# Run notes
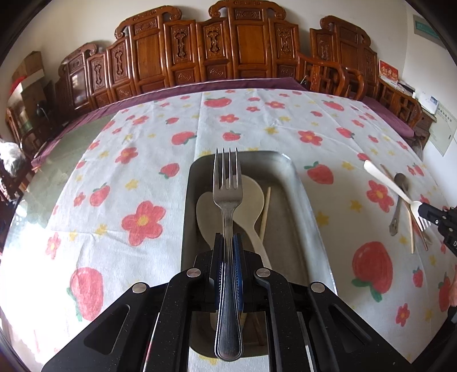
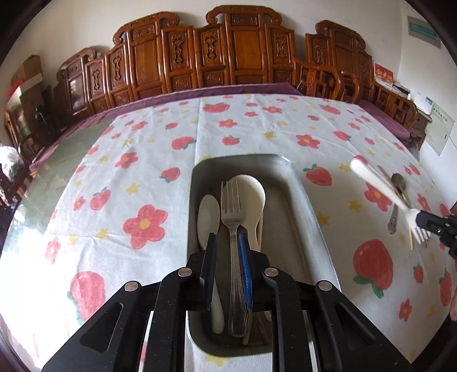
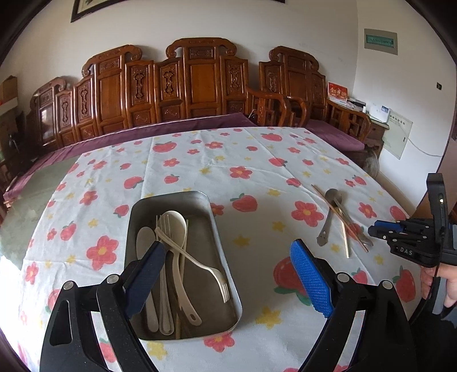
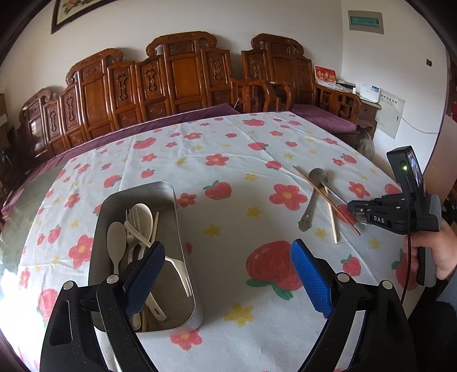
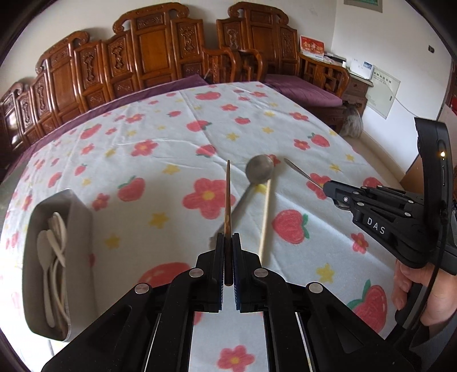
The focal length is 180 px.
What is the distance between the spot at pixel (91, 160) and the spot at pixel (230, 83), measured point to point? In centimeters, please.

53.3 centimeters

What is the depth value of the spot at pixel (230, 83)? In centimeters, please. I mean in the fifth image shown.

56.6 centimeters

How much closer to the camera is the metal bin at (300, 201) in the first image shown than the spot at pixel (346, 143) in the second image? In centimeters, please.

15.6 centimeters

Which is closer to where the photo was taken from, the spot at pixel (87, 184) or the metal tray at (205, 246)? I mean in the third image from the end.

the metal tray at (205, 246)

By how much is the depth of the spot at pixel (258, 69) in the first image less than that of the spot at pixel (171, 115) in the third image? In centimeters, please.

17.6 centimeters

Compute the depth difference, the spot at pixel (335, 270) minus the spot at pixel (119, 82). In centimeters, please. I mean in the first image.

-76.2 centimeters

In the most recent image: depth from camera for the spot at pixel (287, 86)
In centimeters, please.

82.9 centimeters

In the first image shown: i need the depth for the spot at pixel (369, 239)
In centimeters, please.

18.0 centimeters

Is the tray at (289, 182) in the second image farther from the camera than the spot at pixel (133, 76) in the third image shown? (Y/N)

N

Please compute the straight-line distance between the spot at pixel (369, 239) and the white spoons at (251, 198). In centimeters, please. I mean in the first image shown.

18.1 centimeters

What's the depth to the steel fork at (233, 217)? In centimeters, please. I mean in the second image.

20.2 centimeters

